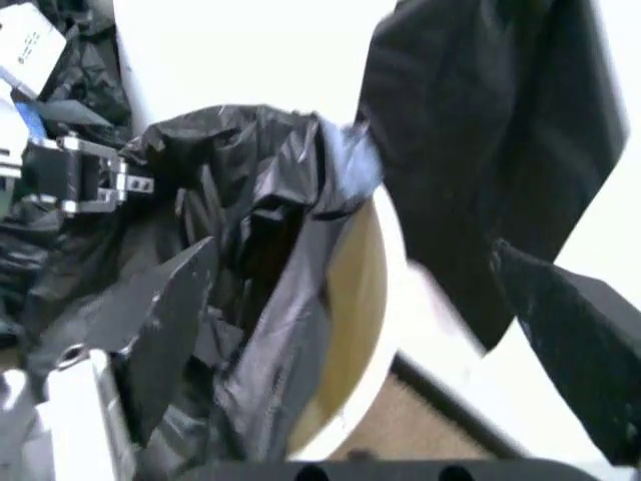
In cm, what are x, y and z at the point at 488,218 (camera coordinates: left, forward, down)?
(-21.2, 40.0, -2.3)

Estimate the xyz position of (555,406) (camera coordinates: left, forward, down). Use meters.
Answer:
(-0.349, 0.469, 0.177)

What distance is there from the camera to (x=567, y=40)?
31.7 cm

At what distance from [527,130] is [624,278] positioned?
18.1 cm

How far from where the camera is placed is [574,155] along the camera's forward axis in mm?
327

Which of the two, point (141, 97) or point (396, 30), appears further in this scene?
point (141, 97)

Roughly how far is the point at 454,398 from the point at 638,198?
13.07 inches

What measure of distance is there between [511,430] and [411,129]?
40.1 centimetres

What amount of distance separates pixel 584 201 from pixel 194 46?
25.99 inches

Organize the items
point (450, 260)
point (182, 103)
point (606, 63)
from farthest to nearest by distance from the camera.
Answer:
point (182, 103) → point (450, 260) → point (606, 63)

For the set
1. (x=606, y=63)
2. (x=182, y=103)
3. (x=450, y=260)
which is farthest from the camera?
(x=182, y=103)

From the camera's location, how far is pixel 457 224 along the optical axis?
42.7 cm

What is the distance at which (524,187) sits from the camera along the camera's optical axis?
1.199ft

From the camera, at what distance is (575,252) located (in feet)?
1.299

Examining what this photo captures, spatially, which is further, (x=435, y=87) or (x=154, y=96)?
(x=154, y=96)

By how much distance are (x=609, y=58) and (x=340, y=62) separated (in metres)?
0.316

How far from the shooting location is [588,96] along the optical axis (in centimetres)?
31.1

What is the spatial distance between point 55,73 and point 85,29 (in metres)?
0.111

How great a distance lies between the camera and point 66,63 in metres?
0.702

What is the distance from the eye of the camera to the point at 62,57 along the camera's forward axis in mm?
693

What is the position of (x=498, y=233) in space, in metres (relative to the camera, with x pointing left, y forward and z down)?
(-0.223, 0.396, -0.009)

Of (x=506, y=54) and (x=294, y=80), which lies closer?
(x=506, y=54)

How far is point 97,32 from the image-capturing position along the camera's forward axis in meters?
0.747
